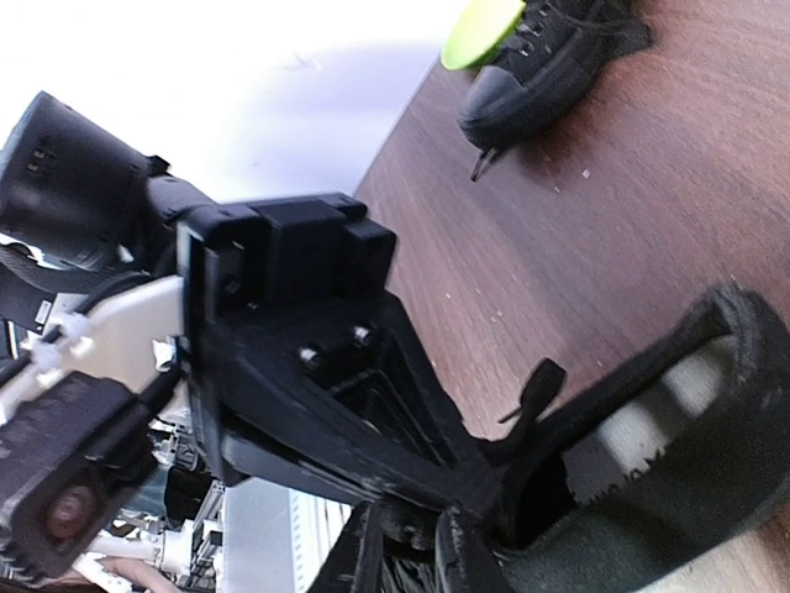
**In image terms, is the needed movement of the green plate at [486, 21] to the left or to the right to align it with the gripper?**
Left.

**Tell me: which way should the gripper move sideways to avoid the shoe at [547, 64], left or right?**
Left.

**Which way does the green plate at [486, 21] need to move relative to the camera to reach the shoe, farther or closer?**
Closer.

